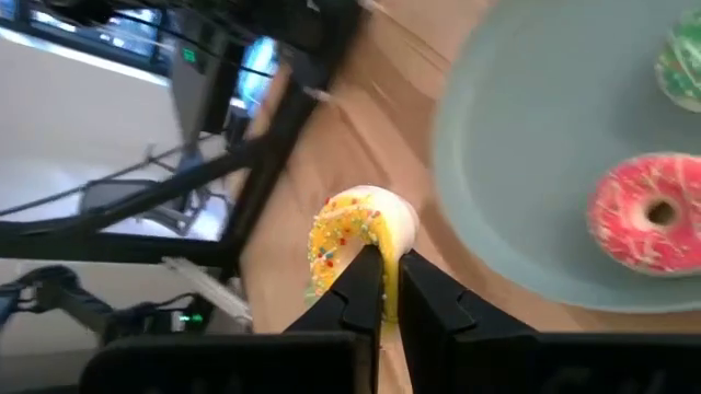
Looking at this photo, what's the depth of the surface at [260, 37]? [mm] It's 351 mm away.
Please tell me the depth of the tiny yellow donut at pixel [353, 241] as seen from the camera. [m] It's roughly 0.111 m from the lens.
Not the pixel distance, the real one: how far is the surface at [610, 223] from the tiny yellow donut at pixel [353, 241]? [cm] Somewhere around 11.4 cm.
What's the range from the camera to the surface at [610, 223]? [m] Approximately 0.148 m.
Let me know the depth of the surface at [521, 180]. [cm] Depth: 20.1 cm.
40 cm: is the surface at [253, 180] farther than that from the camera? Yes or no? yes
